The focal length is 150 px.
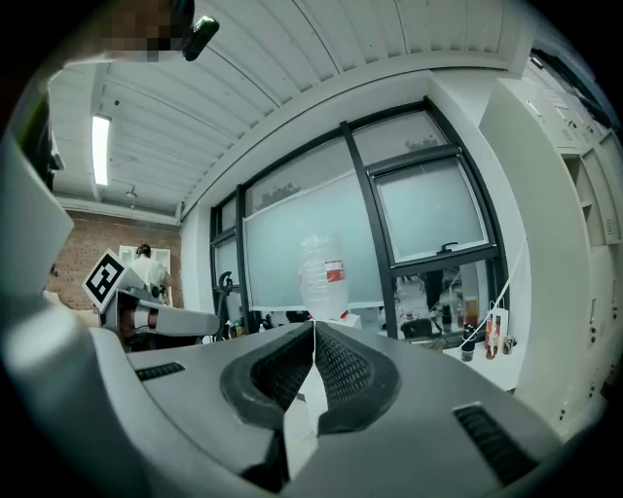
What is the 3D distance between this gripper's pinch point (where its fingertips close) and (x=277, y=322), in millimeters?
1778

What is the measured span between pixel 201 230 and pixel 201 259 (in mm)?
509

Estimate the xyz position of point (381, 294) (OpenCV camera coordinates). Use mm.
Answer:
(542, 378, 1095)

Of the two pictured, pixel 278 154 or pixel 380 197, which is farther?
pixel 278 154

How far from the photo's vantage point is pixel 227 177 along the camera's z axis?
1.801m

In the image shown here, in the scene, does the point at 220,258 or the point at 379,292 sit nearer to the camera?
the point at 379,292

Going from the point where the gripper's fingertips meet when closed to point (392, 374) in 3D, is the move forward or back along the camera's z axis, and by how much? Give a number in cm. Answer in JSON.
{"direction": "back", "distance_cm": 6.2}

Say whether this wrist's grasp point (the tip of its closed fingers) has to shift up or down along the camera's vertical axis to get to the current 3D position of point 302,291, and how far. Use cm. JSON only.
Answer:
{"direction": "down", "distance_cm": 18.5}

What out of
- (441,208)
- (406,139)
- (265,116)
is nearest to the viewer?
(441,208)

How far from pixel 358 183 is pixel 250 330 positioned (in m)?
2.084

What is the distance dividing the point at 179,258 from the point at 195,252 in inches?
36.87

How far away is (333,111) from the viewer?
3.765 feet

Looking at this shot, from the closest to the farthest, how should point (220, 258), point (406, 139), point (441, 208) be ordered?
point (441, 208) → point (406, 139) → point (220, 258)

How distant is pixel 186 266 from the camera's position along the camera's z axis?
2224mm

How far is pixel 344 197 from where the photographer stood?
1.299 m

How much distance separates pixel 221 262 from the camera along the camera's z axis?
216.0 cm

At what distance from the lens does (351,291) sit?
1.208 meters

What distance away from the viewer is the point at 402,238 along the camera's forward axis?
104.3cm

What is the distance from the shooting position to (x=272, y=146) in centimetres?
148.7

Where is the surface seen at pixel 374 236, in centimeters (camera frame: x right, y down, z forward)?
(46.9, -8.3, 109.0)

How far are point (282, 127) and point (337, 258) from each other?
1528mm

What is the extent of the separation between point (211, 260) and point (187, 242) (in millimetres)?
740

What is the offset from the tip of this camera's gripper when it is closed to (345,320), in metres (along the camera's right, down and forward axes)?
(0.167, 0.324, 0.595)

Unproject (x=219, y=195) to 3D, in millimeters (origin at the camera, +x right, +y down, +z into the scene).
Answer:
(-1581, -880, 2133)

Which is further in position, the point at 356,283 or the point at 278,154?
the point at 278,154

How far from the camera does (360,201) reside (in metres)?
1.223

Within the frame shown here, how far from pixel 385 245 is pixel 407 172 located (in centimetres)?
66.9
